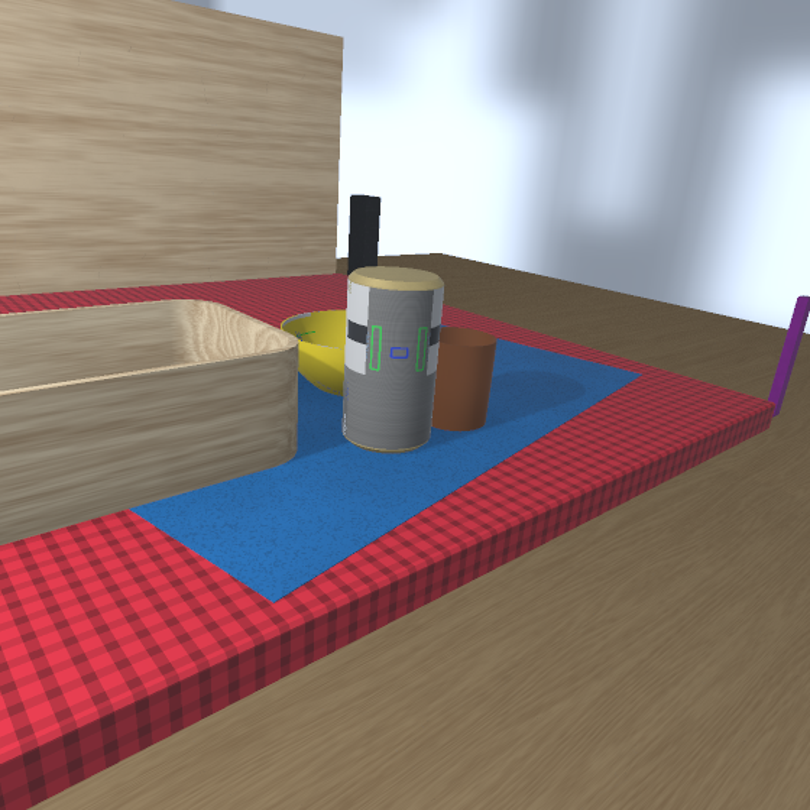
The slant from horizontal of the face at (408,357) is 90°.
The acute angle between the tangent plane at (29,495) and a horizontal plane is 90°.
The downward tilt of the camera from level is 21°.
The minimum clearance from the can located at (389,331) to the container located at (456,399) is 9 mm.
